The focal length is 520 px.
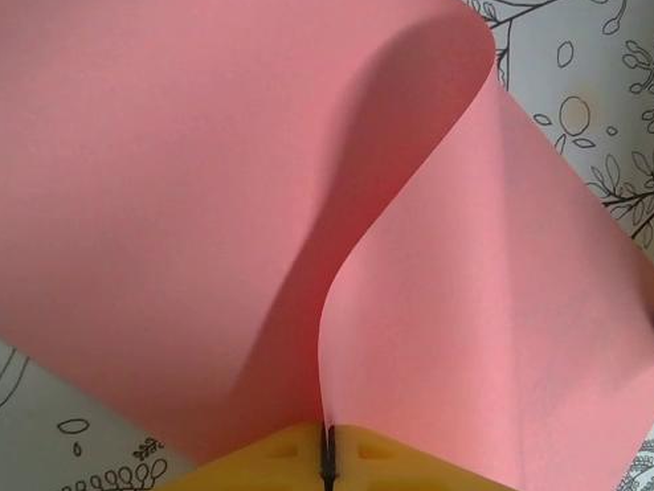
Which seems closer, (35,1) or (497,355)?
(35,1)

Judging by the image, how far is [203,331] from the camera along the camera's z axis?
89 millimetres

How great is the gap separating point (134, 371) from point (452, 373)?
6.1 cm

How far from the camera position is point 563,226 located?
11.8cm

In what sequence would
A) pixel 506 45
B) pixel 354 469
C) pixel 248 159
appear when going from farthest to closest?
pixel 506 45 > pixel 248 159 > pixel 354 469

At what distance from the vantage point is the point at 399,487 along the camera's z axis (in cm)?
6.9

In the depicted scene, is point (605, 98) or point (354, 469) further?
point (605, 98)

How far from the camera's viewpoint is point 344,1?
9.8 centimetres

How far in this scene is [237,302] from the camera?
3.57 inches

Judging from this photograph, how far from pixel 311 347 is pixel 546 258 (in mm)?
58

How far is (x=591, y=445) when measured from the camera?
4.81 inches

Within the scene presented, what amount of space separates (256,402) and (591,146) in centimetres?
9.5

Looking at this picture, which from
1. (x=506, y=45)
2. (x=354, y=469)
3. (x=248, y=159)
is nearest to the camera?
(x=354, y=469)

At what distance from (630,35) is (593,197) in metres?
0.041

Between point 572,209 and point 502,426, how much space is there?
0.169ft

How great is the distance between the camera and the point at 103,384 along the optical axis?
0.084m

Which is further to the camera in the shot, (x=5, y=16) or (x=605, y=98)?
(x=605, y=98)

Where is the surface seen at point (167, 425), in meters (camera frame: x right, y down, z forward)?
(-0.027, 0.031, 0.087)

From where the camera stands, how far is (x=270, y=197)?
9.3 cm

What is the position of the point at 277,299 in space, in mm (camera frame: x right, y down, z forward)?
(-9, 10, 93)

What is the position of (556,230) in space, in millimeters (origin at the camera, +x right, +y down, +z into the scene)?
(52, -3, 117)

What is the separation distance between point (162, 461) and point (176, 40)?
72 millimetres

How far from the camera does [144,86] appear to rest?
85mm
